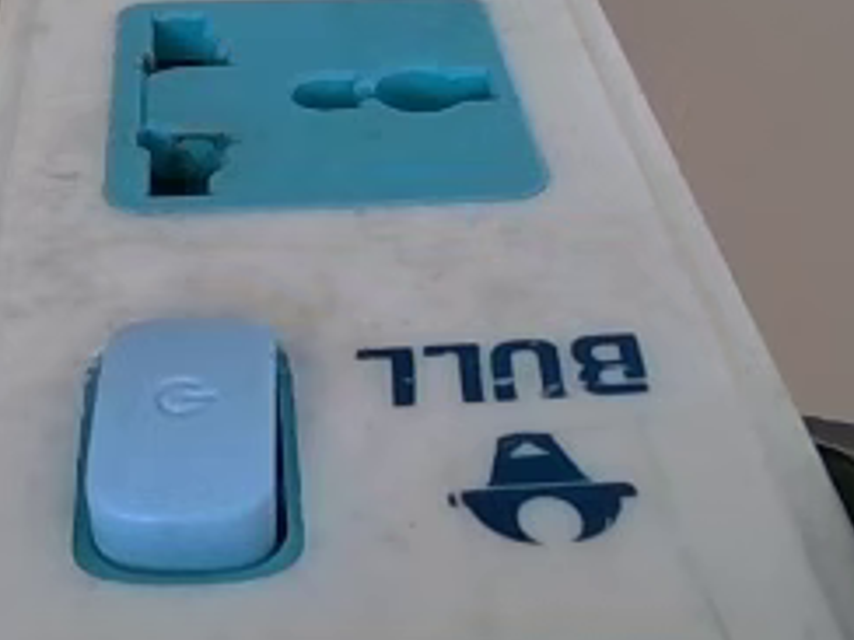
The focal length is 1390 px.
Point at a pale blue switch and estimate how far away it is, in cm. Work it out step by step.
Location: (180, 449)
Edge pixels: (82, 447), (288, 447)
Span in the image = 288 - 82 = 206 px
Real span ≈ 1.1 cm
Depth = focal length · real span / span in the image = 1390 · 1.1 / 206 = 7.4 cm
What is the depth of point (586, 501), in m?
0.08
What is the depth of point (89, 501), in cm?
7.4
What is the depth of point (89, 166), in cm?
10.5
